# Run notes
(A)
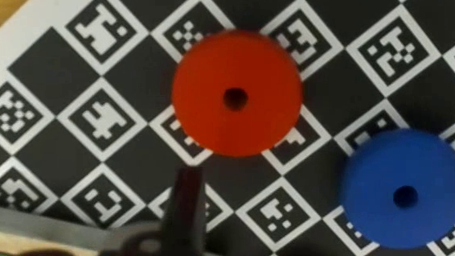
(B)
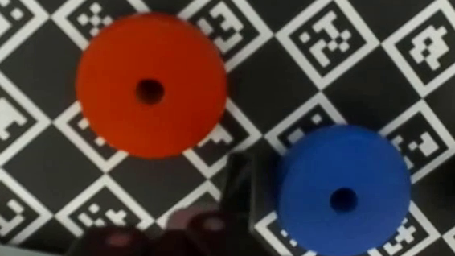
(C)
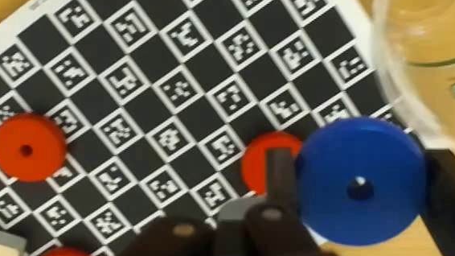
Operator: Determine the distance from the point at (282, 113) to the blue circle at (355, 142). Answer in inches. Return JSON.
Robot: {"estimate_in": 5.9}
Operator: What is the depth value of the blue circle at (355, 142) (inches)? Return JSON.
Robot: {"estimate_in": 6.3}
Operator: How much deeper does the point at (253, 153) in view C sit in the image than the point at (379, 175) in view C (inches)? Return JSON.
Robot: {"estimate_in": 5.8}
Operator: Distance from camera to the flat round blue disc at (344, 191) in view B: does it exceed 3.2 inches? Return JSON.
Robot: {"estimate": true}
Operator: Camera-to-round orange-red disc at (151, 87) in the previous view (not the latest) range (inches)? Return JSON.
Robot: {"estimate_in": 5.9}
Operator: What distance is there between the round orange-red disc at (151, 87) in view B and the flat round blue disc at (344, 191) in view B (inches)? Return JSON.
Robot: {"estimate_in": 2.4}
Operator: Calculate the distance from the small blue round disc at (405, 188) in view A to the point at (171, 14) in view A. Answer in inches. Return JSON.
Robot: {"estimate_in": 3.4}
